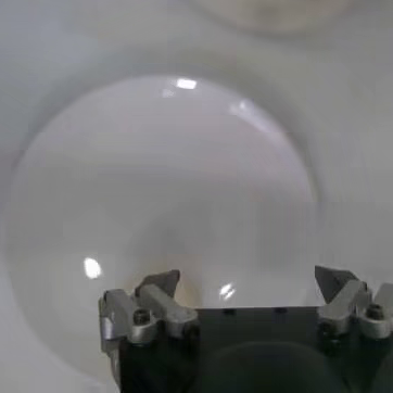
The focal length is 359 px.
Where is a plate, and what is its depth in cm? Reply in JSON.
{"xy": [161, 188], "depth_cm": 37.8}
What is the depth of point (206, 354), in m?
0.135
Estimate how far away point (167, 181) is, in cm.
37.9
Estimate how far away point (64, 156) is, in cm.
34.6
